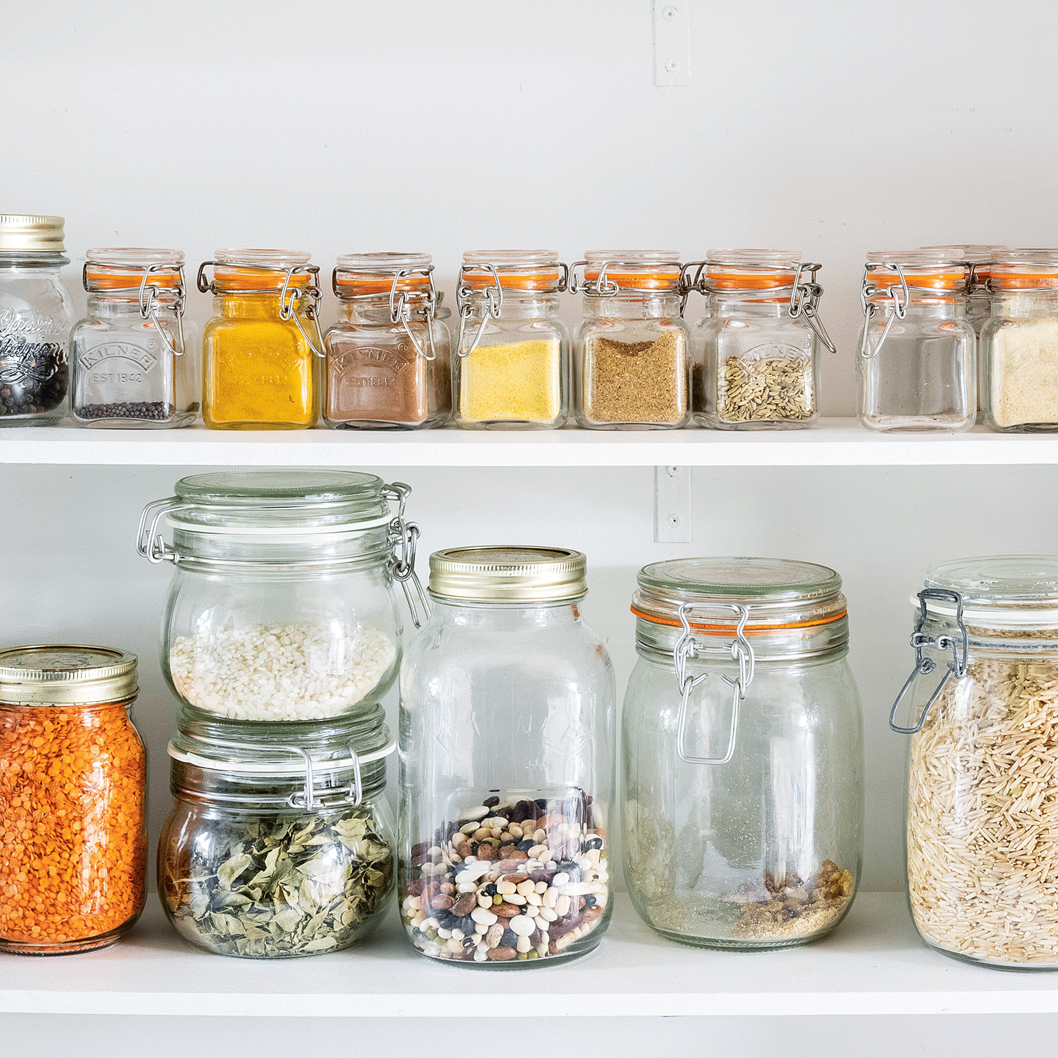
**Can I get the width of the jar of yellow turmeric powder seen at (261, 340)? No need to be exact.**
0.05 meters.

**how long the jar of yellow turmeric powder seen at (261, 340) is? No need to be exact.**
0.08 meters.

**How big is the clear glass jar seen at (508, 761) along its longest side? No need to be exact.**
0.19 meters.

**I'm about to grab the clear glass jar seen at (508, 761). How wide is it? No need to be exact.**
0.09 meters.

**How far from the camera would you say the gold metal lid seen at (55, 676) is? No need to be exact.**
0.92 meters.

